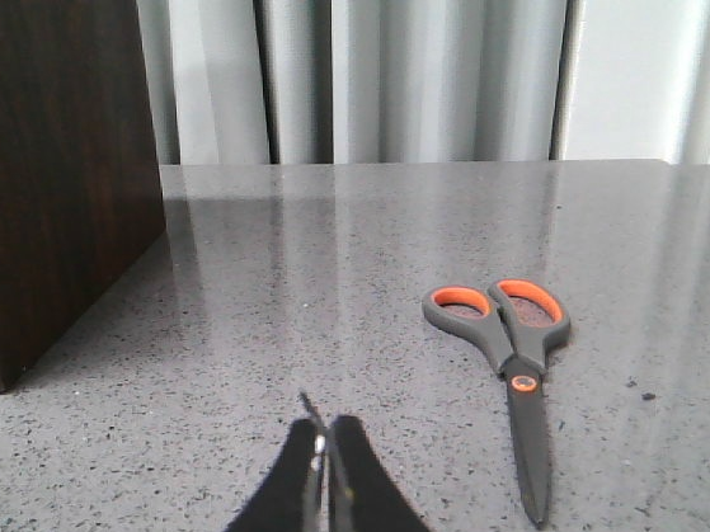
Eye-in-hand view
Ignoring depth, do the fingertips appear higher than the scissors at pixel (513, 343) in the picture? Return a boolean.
False
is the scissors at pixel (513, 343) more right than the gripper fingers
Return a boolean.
True
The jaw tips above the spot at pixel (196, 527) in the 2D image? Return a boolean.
True
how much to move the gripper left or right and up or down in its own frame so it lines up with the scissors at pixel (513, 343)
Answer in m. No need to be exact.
0.10 right, 0.07 down
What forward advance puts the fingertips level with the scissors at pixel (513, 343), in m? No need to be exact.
0.19
